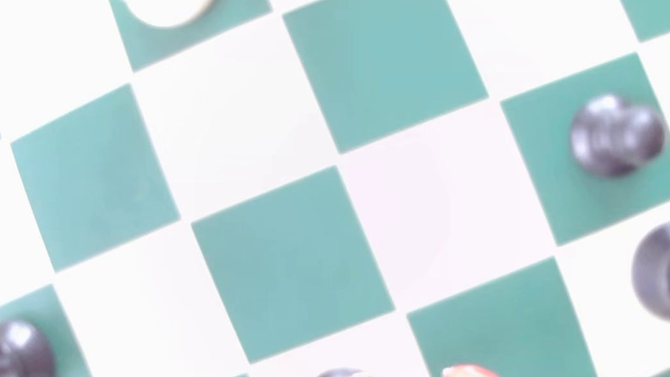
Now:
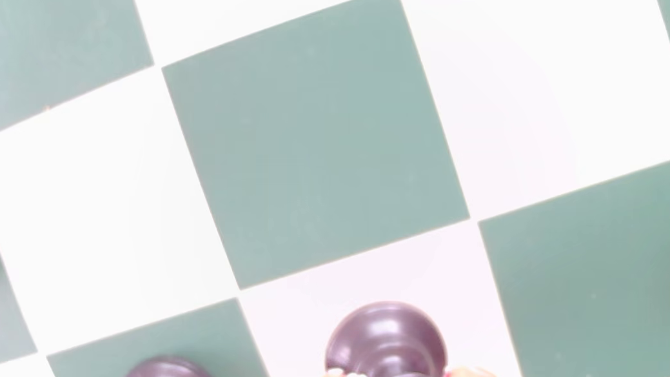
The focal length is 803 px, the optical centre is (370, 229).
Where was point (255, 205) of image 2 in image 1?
[255, 310]
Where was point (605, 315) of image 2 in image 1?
[499, 371]
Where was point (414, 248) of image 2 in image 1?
[361, 333]
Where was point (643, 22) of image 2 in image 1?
[508, 167]
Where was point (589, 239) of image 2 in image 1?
[481, 319]
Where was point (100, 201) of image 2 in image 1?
[152, 310]
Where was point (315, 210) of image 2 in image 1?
[294, 311]
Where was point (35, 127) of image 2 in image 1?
[104, 262]
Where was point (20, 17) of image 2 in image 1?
[88, 186]
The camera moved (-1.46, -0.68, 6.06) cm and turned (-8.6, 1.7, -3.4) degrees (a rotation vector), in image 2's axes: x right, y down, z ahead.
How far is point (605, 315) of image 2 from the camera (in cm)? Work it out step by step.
In image 1: (499, 371)
Lens distortion: too large to triangulate
Depth by eye ≈ 12.2 cm
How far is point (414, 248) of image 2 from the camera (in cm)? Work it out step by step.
In image 1: (361, 333)
Lens distortion: small
Without the rotation = (361, 333) rotated by (8.6, -1.7, 3.4) degrees = (335, 211)
Shift in x = 335 − 414 = -79 px
Pixels from centre = 335 − 370 = -35 px
Depth = (focal length × move right − pixels from centre × move ahead) ÷ shift = (803 × (-1.46) − (-35) × 6.06) ÷ (-79) = (-1172.38 − (-212.1)) ÷ (-79) = -960.28 ÷ (-79) = 12.2 cm
